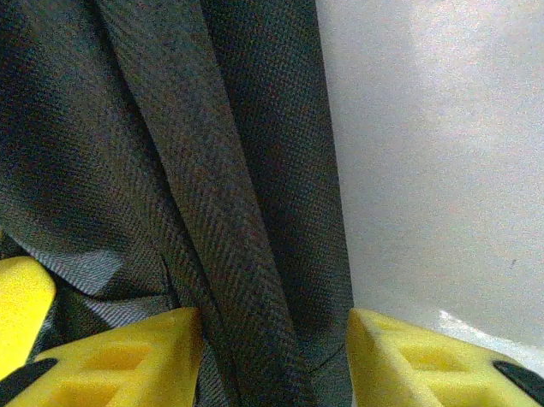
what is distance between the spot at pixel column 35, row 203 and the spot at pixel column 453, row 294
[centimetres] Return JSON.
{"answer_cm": 12.4}
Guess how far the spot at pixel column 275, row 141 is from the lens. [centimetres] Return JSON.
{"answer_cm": 8.5}
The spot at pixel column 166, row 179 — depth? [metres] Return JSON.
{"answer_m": 0.078}
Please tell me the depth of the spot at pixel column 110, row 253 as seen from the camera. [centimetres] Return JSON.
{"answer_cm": 10.1}
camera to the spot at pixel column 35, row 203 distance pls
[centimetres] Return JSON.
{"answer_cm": 9.9}
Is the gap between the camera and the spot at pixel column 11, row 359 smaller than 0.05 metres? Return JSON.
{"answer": false}
